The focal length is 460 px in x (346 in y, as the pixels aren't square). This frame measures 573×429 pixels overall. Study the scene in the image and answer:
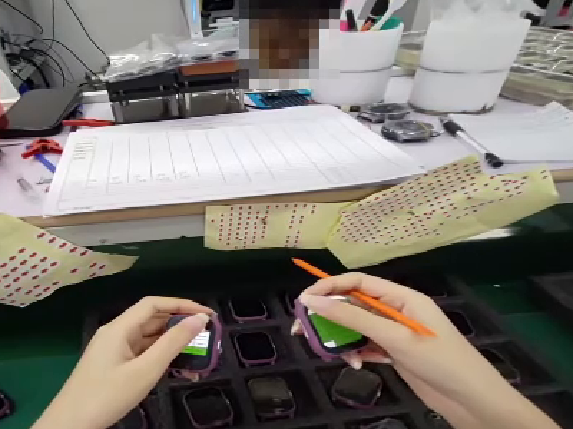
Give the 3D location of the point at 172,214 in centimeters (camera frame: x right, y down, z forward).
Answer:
(-9.1, 0.0, 35.4)

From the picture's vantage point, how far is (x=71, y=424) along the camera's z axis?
21.8 centimetres

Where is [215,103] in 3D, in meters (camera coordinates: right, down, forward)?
(-0.089, -0.181, 0.573)

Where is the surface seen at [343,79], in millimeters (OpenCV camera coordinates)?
(59, -200, 557)

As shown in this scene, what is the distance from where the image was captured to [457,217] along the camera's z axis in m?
0.439

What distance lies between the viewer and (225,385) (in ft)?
1.353

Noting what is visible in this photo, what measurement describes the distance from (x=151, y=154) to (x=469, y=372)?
0.334 m

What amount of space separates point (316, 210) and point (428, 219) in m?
0.107

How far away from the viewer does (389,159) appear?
0.419 m

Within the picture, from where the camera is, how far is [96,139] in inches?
18.10

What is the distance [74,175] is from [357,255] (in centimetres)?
28.0

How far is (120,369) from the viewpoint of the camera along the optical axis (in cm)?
24.2

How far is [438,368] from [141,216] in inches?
9.39

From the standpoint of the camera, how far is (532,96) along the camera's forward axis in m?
0.596

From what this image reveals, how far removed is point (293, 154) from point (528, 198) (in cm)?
19.9

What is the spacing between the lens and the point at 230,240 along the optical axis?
39.3cm

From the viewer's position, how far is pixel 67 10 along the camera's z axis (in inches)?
107.50
